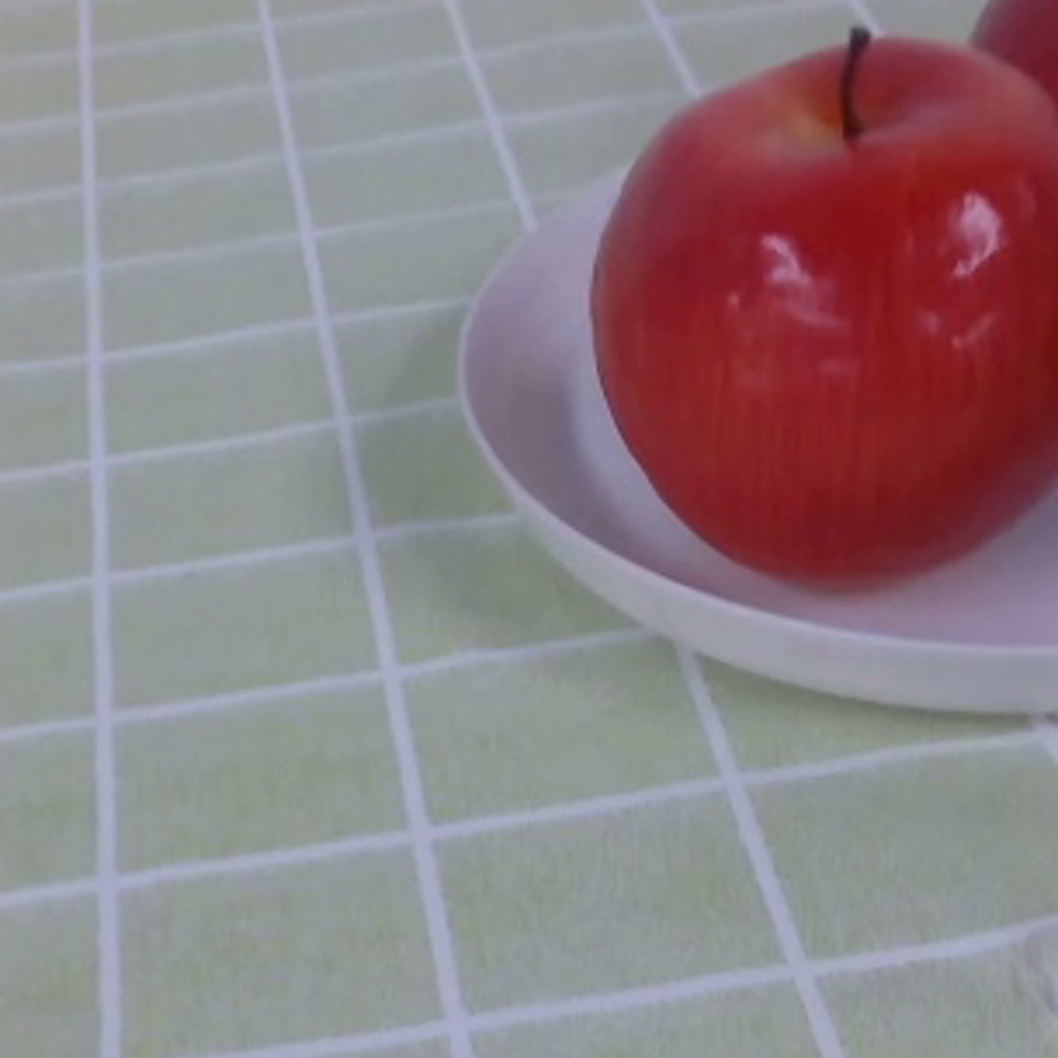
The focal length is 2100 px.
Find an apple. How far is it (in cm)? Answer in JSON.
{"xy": [858, 268], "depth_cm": 29.9}
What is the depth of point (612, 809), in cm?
32.3
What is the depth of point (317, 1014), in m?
0.30
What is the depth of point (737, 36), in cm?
52.6
